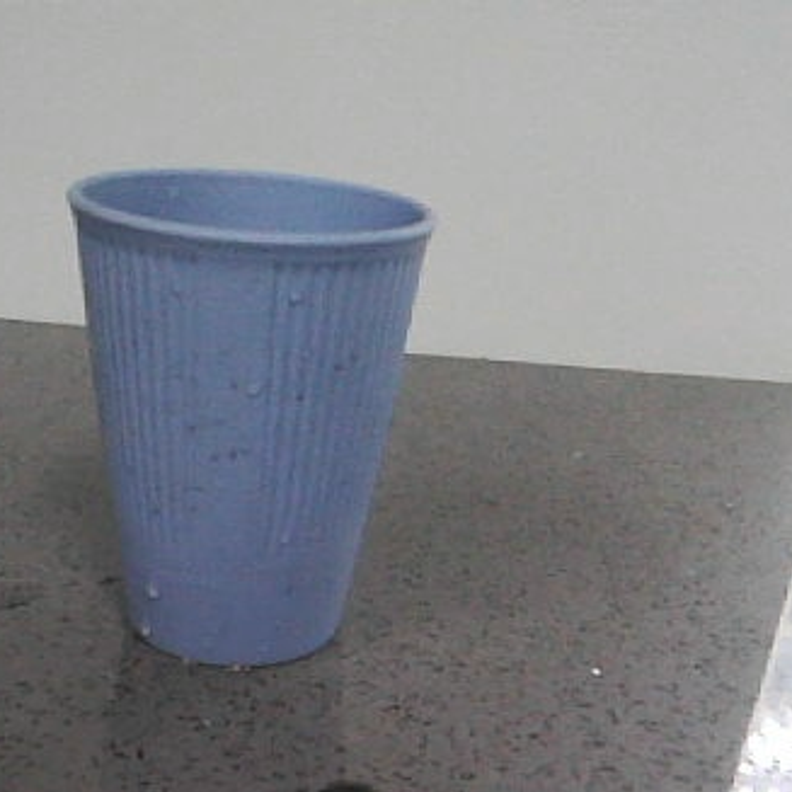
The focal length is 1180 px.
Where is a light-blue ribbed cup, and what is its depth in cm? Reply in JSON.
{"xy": [248, 296], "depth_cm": 23.7}
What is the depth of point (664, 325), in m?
0.539
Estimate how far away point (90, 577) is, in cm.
32.8
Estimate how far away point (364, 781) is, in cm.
25.3
